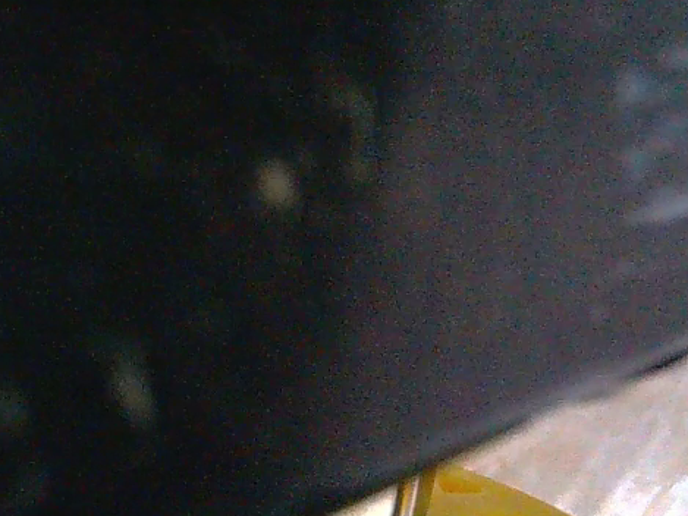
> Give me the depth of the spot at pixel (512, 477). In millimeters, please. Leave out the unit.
172
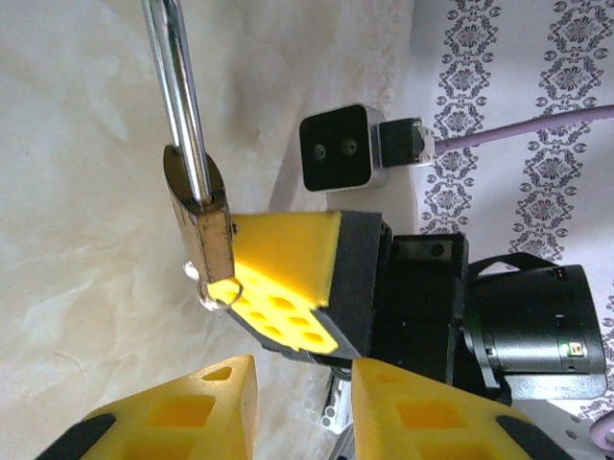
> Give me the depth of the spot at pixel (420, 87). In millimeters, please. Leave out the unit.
579
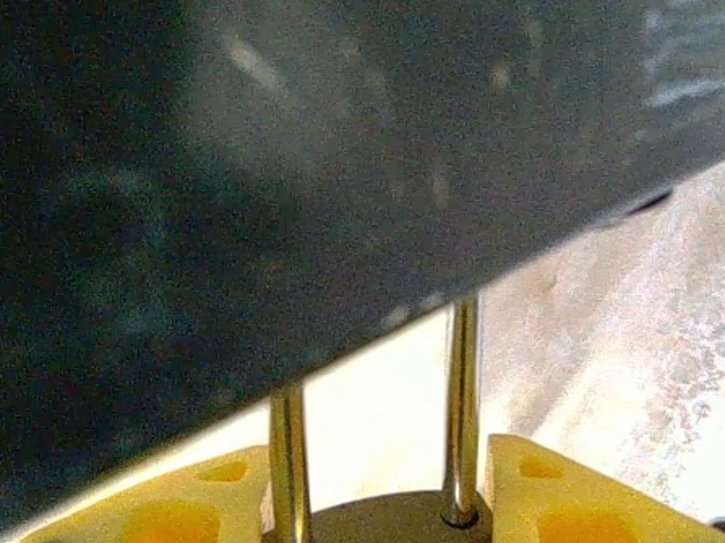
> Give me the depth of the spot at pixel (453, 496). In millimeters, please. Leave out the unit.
83
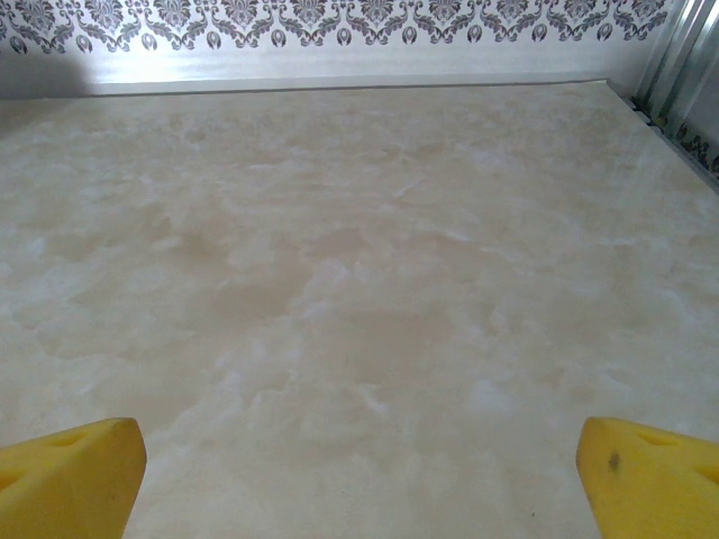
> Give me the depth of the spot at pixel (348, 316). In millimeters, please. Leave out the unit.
226
